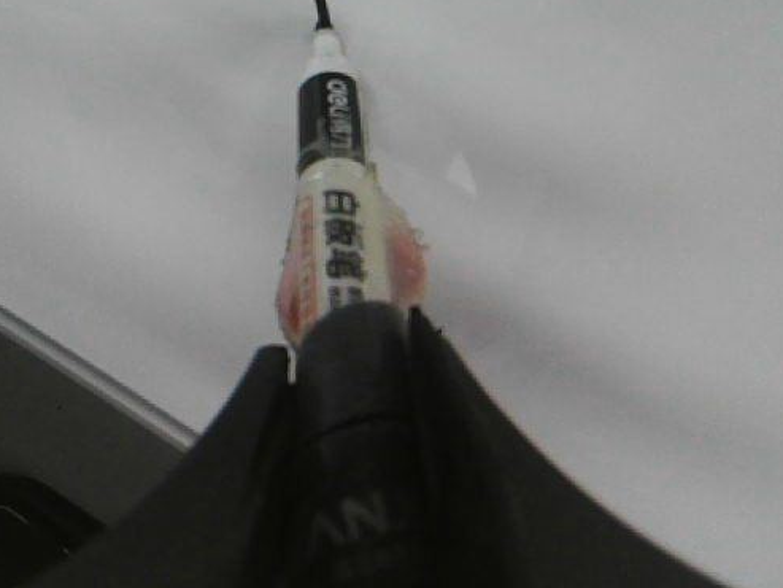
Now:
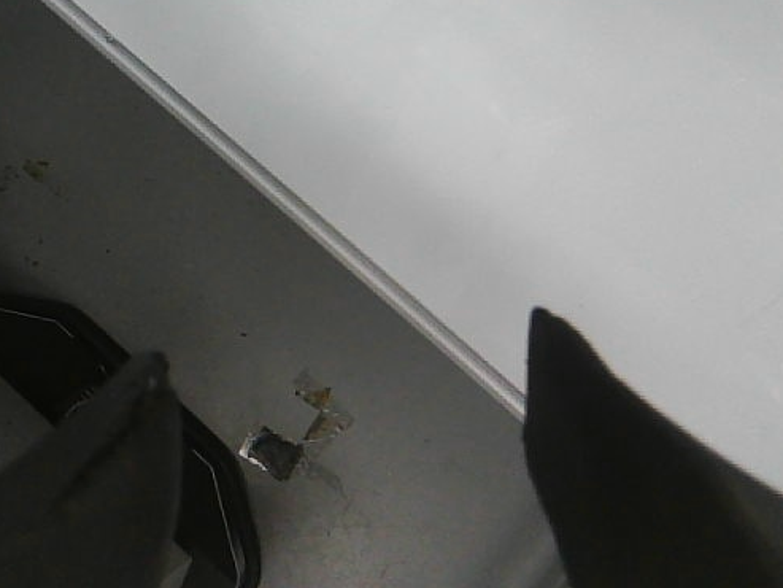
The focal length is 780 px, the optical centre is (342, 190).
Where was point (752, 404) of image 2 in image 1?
out of view
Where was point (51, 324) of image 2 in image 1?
[0, 514]
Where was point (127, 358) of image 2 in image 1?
[100, 530]
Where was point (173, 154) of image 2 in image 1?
hidden
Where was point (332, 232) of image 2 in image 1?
hidden
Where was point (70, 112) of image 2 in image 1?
out of view
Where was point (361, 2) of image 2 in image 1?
[193, 197]
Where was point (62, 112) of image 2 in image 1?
out of view
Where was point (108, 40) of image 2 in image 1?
out of view
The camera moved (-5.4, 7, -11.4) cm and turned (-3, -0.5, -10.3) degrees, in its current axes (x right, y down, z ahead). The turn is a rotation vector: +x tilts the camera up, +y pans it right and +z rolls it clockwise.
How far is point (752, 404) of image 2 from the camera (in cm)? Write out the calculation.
Match in image 1: out of view, so can't triangulate
Estimated depth: about 36.4 cm
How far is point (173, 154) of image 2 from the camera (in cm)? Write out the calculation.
Match in image 1: hidden, so can't triangulate
Estimated depth: about 121.9 cm
